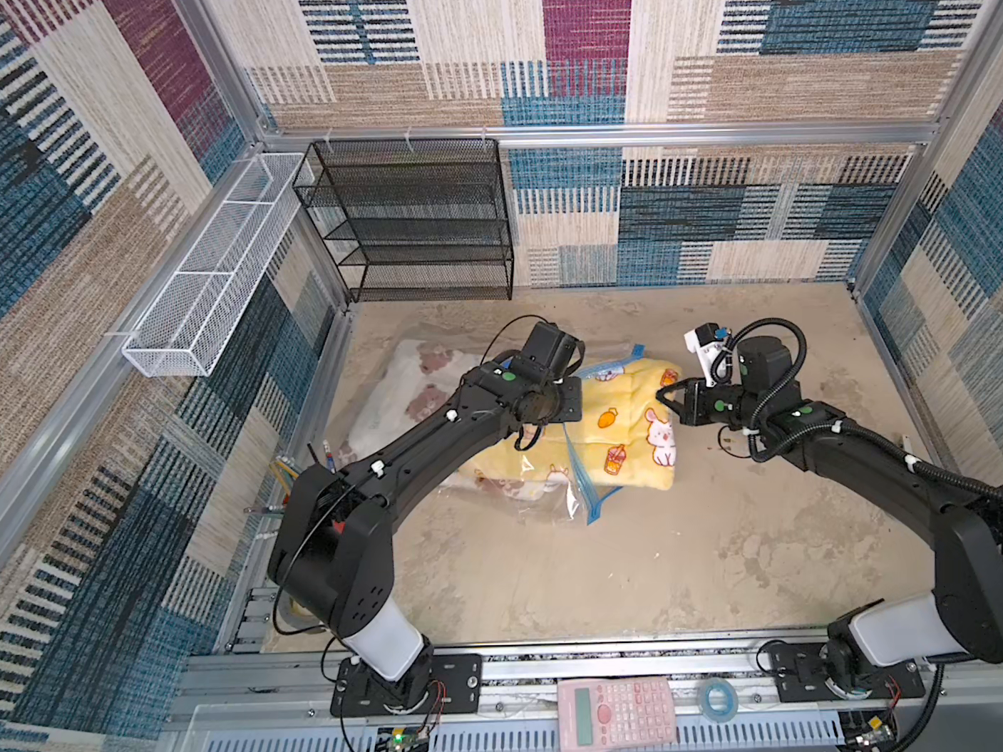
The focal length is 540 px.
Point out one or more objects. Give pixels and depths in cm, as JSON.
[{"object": "white bear print blanket", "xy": [420, 372], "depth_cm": 103.9}, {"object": "black wire shelf rack", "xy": [399, 223], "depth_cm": 112.5}]
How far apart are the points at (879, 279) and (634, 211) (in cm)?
56.9
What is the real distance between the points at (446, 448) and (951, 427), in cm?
92.0
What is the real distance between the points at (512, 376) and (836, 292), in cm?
91.4
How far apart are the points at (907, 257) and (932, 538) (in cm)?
77.7
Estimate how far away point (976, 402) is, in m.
0.911
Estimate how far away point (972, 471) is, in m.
0.925
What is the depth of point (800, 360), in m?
0.684
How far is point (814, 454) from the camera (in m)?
0.615
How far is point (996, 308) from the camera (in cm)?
85.9
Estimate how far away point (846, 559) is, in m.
0.857
